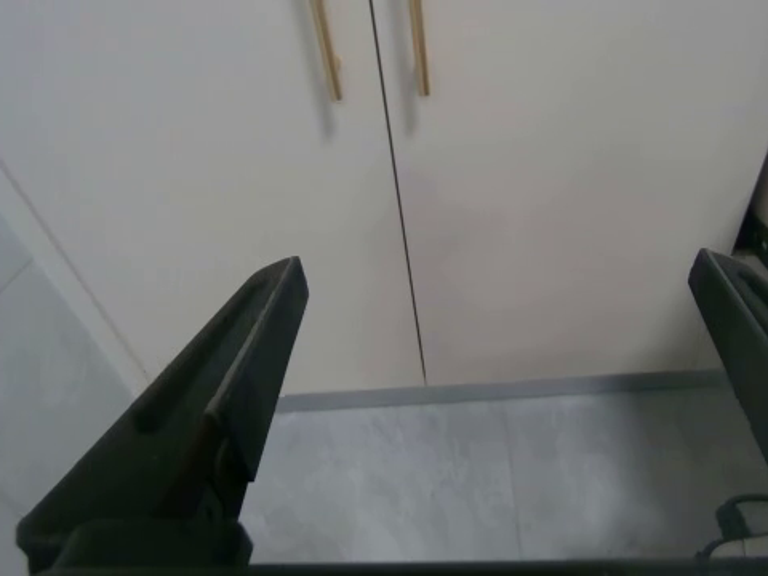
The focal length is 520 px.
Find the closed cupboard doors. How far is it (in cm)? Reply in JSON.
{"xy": [592, 192], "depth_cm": 58.5}
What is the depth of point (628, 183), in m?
0.581
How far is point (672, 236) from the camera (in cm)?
63.5
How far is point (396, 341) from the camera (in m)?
0.727
